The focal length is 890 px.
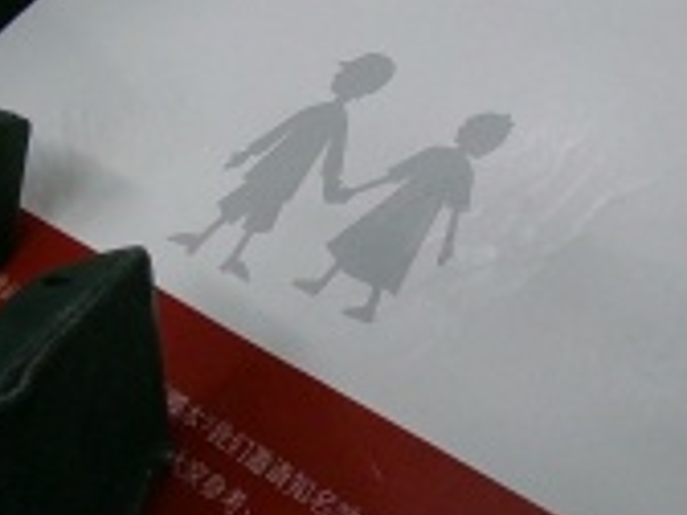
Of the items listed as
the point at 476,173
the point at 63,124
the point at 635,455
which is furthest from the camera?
the point at 63,124

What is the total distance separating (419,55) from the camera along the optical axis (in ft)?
0.405

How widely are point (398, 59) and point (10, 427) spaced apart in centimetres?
7.7

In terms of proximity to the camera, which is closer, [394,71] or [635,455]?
[635,455]

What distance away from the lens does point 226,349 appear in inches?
4.08

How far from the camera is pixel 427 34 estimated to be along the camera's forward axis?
0.126 meters

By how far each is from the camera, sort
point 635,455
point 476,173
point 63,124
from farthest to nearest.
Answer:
point 63,124 > point 476,173 > point 635,455

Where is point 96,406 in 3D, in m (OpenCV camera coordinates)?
(-0.021, 0.013, 0.080)

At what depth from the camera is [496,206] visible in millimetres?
102

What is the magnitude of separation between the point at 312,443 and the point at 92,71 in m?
0.083

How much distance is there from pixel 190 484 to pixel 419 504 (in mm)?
25

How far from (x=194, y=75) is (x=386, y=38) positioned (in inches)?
1.22

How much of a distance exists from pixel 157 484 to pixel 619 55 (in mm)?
74

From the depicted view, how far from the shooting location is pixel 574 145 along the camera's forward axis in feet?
0.339

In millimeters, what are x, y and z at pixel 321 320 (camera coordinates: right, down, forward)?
(-2, 7, 102)

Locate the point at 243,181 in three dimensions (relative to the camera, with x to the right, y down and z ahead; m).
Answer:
(-0.013, -0.010, 0.120)

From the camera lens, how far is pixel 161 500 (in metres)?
0.095

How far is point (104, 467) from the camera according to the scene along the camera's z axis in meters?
0.082

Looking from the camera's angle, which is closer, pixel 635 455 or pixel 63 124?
pixel 635 455

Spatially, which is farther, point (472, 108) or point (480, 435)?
point (472, 108)

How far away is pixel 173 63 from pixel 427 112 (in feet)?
0.157

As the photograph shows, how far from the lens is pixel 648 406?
0.083m

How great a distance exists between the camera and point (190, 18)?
150 millimetres
